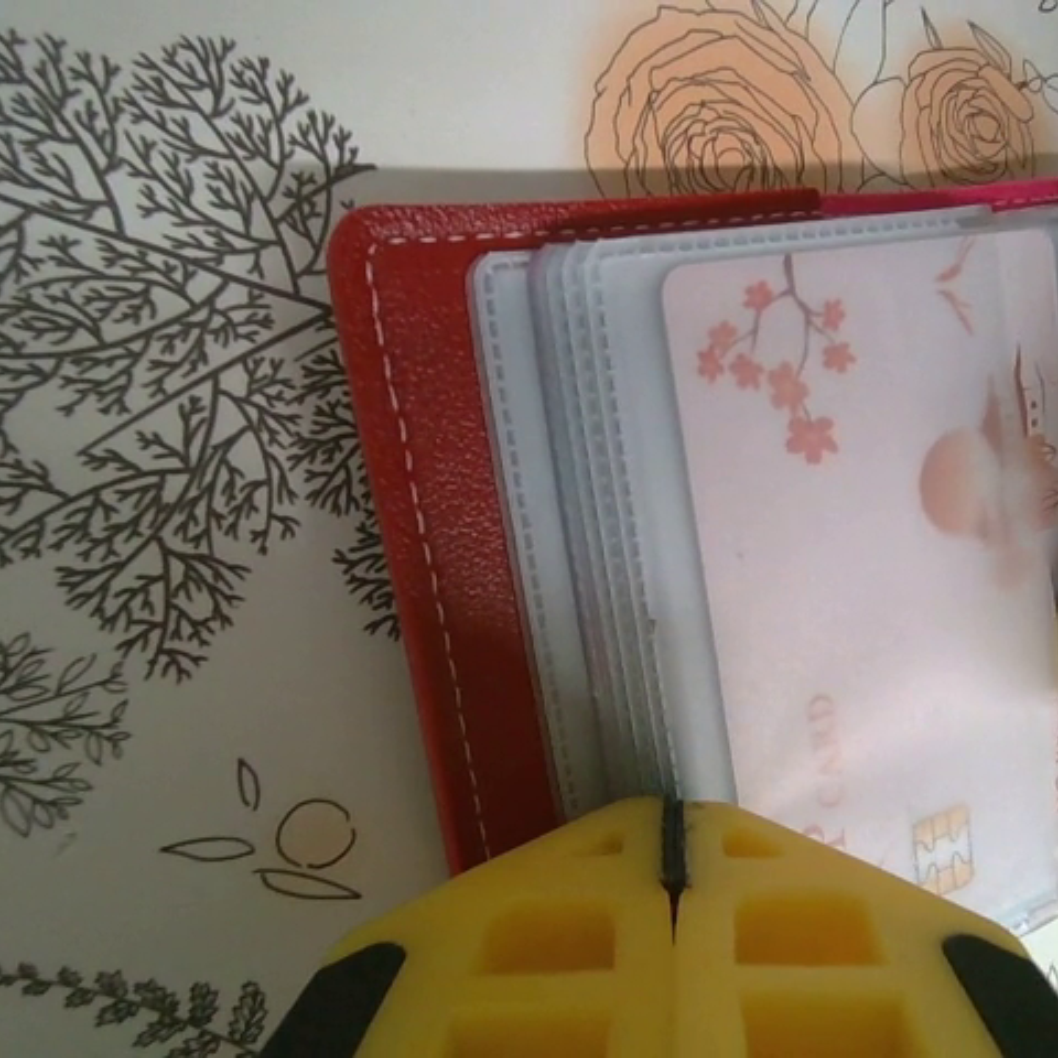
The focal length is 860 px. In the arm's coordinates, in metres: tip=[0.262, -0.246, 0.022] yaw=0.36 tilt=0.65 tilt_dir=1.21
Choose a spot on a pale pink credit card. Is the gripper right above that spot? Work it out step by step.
Pale pink credit card: at (869, 554)
Where the gripper would land: (637, 821)
Error right in the image ≈ 0.022 m
Error up in the image ≈ 0.031 m
Image right, in the arm's axes = (cos(yaw), sin(yaw)) = (cos(0.36), sin(0.36)) = (0.936, 0.352)
Image up, in the arm's axes = (-sin(yaw), cos(yaw)) = (-0.352, 0.936)
Move = error right × image right + error up × image up = 0.022 × (0.936, 0.352) + 0.031 × (-0.352, 0.936) = (0.010, 0.037) m
Goal = tip + move = (0.262, -0.246) + (0.010, 0.037) = (0.272, -0.209) m
Distance to move = √(0.010² + 0.037²) = 0.038 m
Lined up (within 0.02 m)? 0.038 ≥ 0.02, so no
